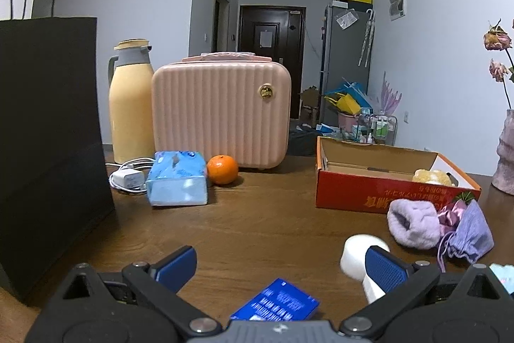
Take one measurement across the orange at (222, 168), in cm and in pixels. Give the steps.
Actual span ~ 5.8 cm
Edge pixels: (220, 155), (225, 184)
Span in the image = sqrt((225 - 220)**2 + (184 - 155)**2) = 29 px
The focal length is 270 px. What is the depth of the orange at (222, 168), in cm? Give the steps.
Distance from the camera = focal length * actual span / span in the image = 270 * 5.8 / 29 = 54.0 cm
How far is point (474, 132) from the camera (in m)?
1.022
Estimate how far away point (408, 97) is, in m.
1.804
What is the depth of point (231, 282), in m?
0.287
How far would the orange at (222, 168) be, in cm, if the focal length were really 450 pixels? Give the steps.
Distance from the camera = focal length * actual span / span in the image = 450 * 5.8 / 29 = 90.0 cm
